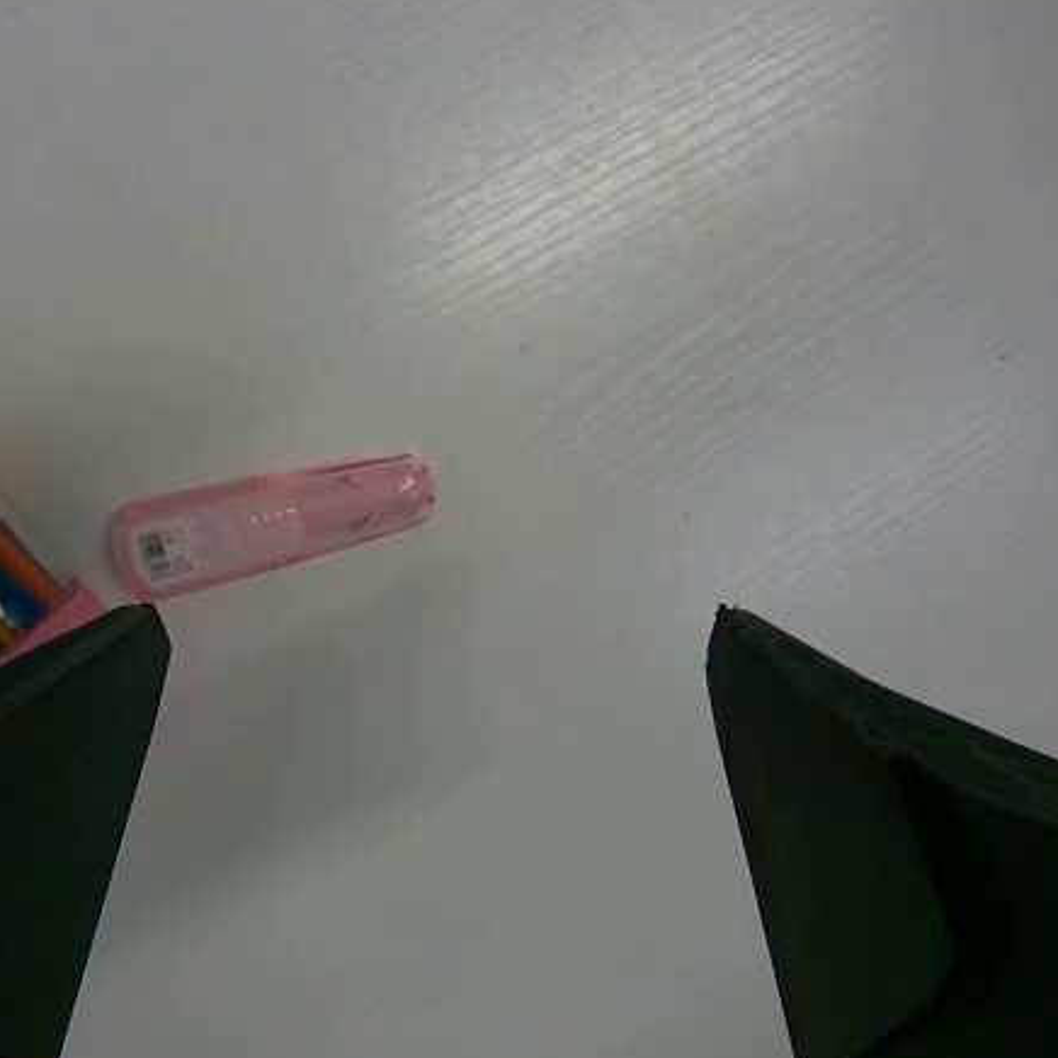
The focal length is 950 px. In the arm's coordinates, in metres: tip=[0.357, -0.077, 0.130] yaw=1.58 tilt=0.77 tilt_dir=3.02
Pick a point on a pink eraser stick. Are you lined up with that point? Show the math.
Pink eraser stick: at (183, 542)
Where the gripper would land if lowered vertically: (393, 534)
Error right in the image ≈ -0.055 m
Error up in the image ≈ 0.001 m
Image right, in the arm's axes = (cos(yaw), sin(yaw)) = (cos(1.58), sin(1.58)) = (-0.009, 1.000)
Image up, in the arm's axes = (-sin(yaw), cos(yaw)) = (-1.000, -0.009)
Move = error right × image right + error up × image up = -0.055 × (-0.009, 1.000) + 0.001 × (-1.000, -0.009) = (-0.001, -0.055) m
Goal = tip + move = (0.357, -0.077) + (-0.001, -0.055) = (0.356, -0.132) m
Distance to move = √((-0.001)² + (-0.055)²) = 0.055 m
Lined up (within 0.02 m)? 0.055 ≥ 0.02, so no
